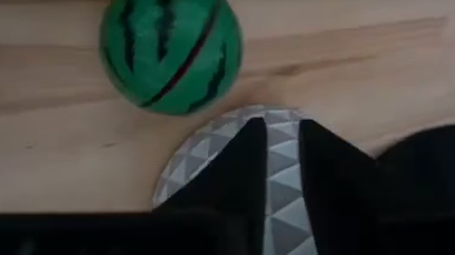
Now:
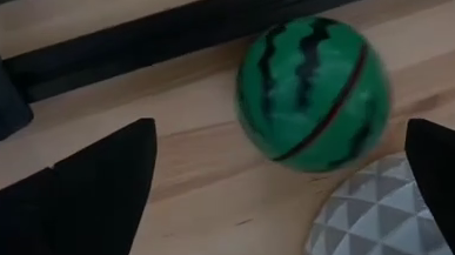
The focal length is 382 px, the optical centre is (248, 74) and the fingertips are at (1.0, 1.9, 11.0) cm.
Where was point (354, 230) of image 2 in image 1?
[213, 158]
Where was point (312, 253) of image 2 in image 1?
[169, 177]
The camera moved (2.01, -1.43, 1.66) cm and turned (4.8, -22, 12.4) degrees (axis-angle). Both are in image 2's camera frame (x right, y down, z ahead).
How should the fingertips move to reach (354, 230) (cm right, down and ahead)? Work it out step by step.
Same point in image 1: (213, 158)
Lens distortion: small
Corrected for the turn = (213, 158) rotated by (-4.8, 22, -12.4) degrees = (388, 187)
Parallax in y = 187 − 230 = -43 px
Pixels from centre = 187 − 74 = 113 px
Depth = (focal length × move down − pixels from centre × move ahead) / parallax = (382 × (-1.43) − 113 × 1.66) / (-43) = (-546.26 − 187.58) / (-43) = -733.84 / (-43) = 17.1 cm
Right of the camera = (x − centre x) × depth / focal length = (354 − 248) × 17.1 / 382 = 4.7 cm
Down from the camera = (y − centre y) × depth / focal length = (230 − 74) × 17.1 / 382 = 7.0 cm
Offset = (right, down, depth) − fingertips = (4.7, 7.0, 17.1) − (1.0, 1.9, 11.0) = (3.7, 5.1, 6.1) cm
Between the fingers? no
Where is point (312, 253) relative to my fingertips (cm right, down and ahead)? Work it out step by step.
Same point in image 1: (169, 177)
Lens distortion: small
Corrected for the turn = (169, 177) rotated by (-4.8, 22, -12.4) degrees = (345, 212)
Parallax in y = 212 − 253 = -41 px
Pixels from centre = 212 − 74 = 138 px
Depth = (focal length × move down − pixels from centre × move ahead) / parallax = (382 × (-1.43) − 138 × 1.66) / (-41) = (-546.26 − 229.08) / (-41) = -775.34 / (-41) = 18.9 cm
Right of the camera = (x − centre x) × depth / focal length = (312 − 248) × 18.9 / 382 = 3.2 cm
Down from the camera = (y − centre y) × depth / focal length = (253 − 74) × 18.9 / 382 = 8.9 cm
Offset = (right, down, depth) − fingertips = (3.2, 8.9, 18.9) − (1.0, 1.9, 11.0) = (2.2, 7.0, 7.9) cm
Between the fingers? no
